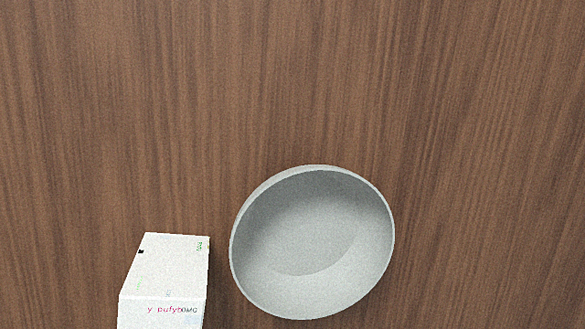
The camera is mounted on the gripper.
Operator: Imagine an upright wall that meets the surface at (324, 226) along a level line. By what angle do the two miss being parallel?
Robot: 90 degrees
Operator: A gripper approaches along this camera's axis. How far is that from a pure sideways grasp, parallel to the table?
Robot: 70 degrees
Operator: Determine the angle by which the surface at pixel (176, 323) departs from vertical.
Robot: 90 degrees
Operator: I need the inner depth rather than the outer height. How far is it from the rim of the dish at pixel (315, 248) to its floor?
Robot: 2 centimeters
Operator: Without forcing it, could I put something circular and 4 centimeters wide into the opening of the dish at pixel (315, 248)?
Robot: Yep
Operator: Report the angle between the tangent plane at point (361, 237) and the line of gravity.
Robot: 35 degrees
